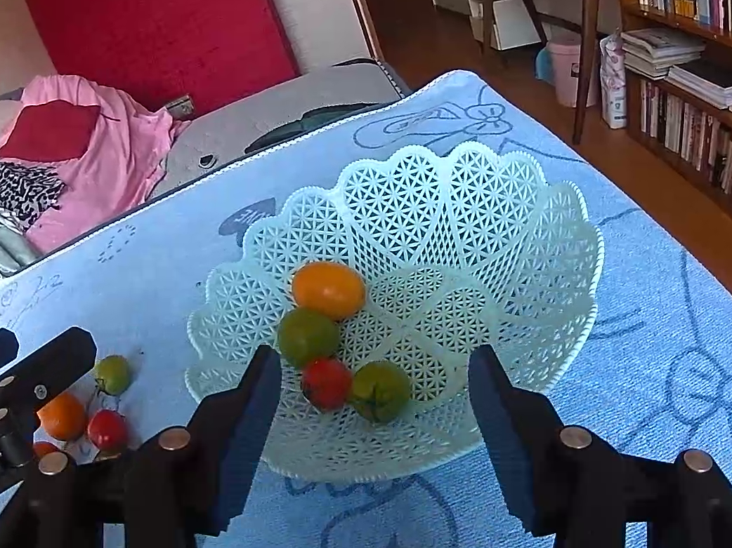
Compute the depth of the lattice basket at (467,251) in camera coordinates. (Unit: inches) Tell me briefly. The lattice basket at (467,251) has a depth from the camera of 10 inches.
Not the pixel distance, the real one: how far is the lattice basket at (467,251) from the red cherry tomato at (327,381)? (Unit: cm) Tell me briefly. Straight-line distance, the lattice basket at (467,251) to the red cherry tomato at (327,381): 12 centimeters.
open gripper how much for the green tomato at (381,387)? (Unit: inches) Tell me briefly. To grasp the green tomato at (381,387), the gripper must open about 1 inch.
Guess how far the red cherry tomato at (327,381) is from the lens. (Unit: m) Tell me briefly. The range from the camera to the red cherry tomato at (327,381) is 0.20 meters.
